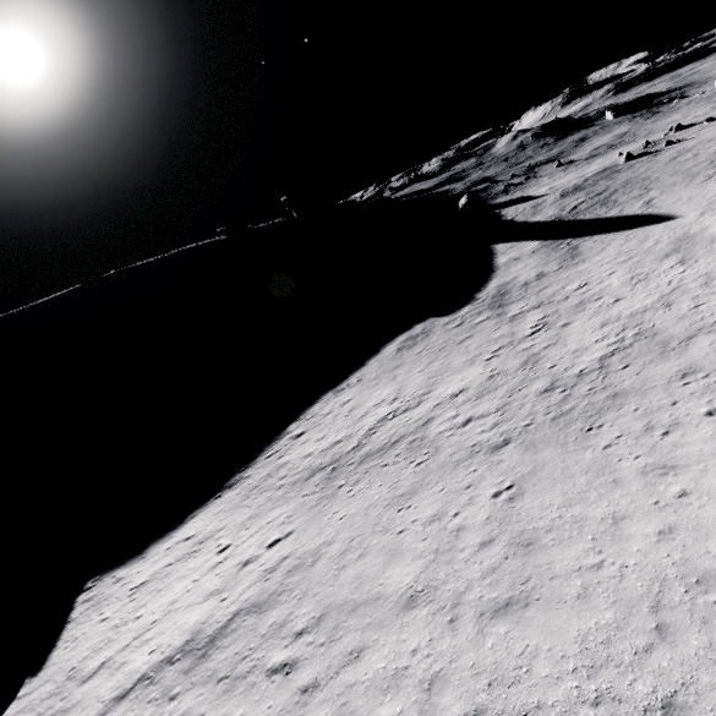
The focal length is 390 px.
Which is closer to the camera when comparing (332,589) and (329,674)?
(329,674)

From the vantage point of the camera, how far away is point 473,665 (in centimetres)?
848

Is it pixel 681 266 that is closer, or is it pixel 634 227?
pixel 681 266

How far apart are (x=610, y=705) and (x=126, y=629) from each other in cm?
1781

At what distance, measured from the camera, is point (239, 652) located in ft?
39.8

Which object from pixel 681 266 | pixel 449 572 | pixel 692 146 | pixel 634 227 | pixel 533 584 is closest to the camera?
pixel 533 584

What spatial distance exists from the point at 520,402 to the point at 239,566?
45.0 feet

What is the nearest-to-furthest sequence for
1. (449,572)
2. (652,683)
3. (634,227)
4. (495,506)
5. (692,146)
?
(652,683) < (449,572) < (495,506) < (634,227) < (692,146)

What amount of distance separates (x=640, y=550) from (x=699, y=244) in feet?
77.1

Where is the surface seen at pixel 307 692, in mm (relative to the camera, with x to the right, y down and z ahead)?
(-1223, 8145, 9788)

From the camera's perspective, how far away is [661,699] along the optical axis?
6.67 meters

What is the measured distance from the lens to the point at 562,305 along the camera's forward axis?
25.2 m

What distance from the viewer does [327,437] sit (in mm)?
23678

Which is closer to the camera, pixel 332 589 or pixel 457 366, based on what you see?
pixel 332 589

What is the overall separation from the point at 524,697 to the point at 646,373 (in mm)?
11995

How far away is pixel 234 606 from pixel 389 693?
25.3 feet

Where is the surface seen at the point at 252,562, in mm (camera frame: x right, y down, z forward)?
(-4314, 8374, 16263)

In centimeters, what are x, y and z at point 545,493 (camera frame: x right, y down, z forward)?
(552, 400, 1174)

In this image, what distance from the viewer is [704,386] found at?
1280cm

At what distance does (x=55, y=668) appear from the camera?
53.6ft

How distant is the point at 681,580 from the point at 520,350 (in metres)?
14.6

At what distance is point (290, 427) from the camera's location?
2778 cm

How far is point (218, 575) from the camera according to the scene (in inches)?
657
